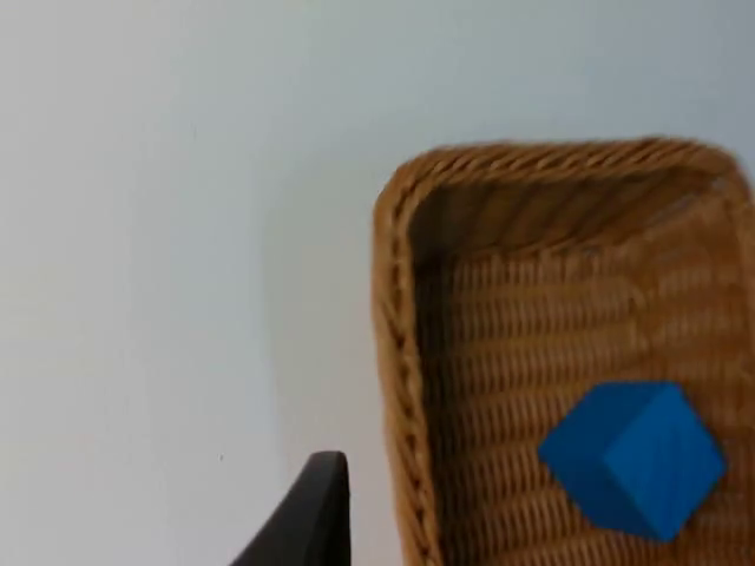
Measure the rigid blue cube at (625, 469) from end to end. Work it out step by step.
Real size ≈ 7.3 cm
Edge pixels: (583, 512), (689, 406)
Size in pixels = √((689 - 583)² + (512 - 406)²) = 150 px
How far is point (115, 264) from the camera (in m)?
0.305
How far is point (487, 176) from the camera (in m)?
0.296
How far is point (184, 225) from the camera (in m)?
0.317
